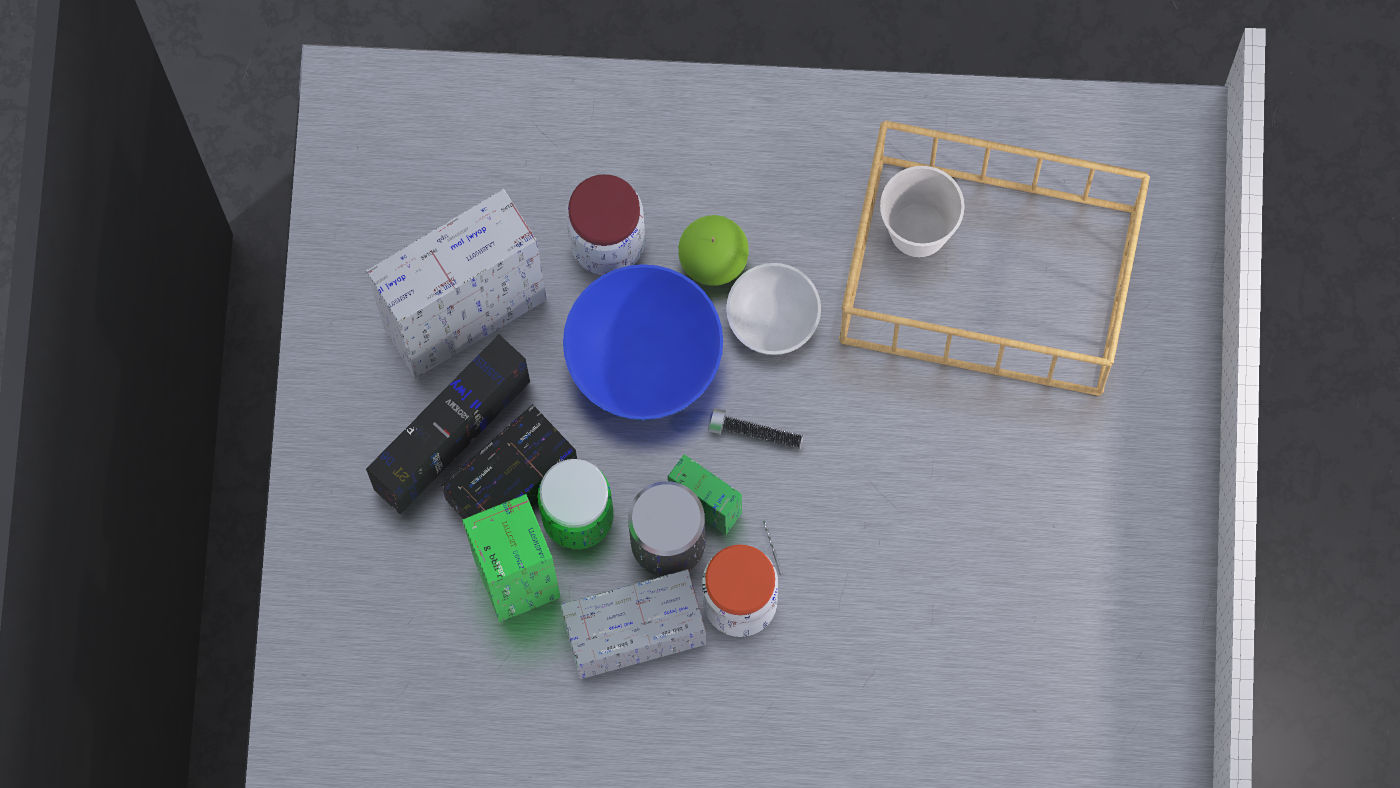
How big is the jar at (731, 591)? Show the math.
True size ≈ 7.1 cm
Edge pixels: (703, 591), (777, 591)
Size in pixels = 777 − 703 = 74 px
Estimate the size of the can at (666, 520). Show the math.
True size ≈ 9.3 cm
Edge pixels: (661, 482), (673, 572)
Size in pixels = √((673 − 661)² + (572 − 482)²) = 91 px
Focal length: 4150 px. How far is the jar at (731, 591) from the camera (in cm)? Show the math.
Distance from the camera = focal length × true size / size in pixels = 4150 × 7.1 / 74 = 398.2 cm
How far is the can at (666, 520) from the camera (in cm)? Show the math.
Distance from the camera = focal length × true size / size in pixels = 4150 × 9.3 / 91 = 424.1 cm
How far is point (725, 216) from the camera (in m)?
4.19
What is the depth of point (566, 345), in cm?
409.1
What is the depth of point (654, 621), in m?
4.01
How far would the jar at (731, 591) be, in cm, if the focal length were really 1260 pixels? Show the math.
Distance from the camera = focal length × true size / size in pixels = 1260 × 7.1 / 74 = 120.9 cm
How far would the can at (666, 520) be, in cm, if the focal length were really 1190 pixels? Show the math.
Distance from the camera = focal length × true size / size in pixels = 1190 × 9.3 / 91 = 121.6 cm
